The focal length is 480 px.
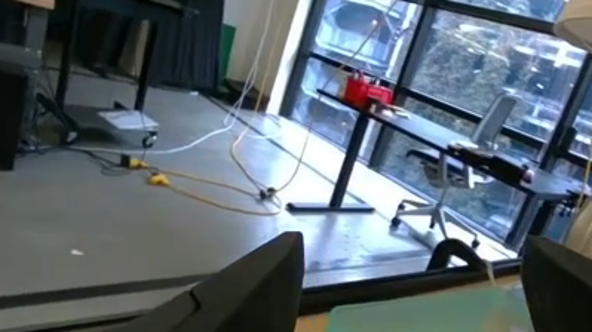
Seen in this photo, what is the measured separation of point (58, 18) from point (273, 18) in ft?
7.996

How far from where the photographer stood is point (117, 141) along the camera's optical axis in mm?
3346

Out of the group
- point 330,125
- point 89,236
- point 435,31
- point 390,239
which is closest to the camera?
point 89,236

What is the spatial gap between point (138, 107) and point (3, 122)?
121.7 centimetres

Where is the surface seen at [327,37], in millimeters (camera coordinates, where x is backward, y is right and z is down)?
(-5031, 341, -1340)

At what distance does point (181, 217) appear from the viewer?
2.593 m

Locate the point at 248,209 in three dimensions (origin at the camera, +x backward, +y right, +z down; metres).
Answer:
(-2.910, -0.267, 0.259)

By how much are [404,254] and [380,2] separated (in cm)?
267.3

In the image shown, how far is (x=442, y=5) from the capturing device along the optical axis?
4.049 meters

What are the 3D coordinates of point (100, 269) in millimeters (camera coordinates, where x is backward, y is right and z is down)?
(-1974, -745, 400)

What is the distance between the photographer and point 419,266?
2812 millimetres

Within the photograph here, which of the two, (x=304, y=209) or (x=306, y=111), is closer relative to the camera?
(x=304, y=209)

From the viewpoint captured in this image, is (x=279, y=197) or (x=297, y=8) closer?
(x=279, y=197)

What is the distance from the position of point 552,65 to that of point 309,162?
2055 millimetres

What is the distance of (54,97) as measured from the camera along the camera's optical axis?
3.298 metres

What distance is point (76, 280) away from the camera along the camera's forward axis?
6.129 feet

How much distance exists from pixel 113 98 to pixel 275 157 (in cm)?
129.7

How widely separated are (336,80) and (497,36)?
161.4 cm

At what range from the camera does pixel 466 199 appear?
3.497 m

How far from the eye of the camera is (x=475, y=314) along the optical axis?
501 mm

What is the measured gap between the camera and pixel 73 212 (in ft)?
7.658

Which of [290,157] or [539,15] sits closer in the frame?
[539,15]

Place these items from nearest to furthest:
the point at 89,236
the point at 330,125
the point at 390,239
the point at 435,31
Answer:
1. the point at 89,236
2. the point at 390,239
3. the point at 435,31
4. the point at 330,125
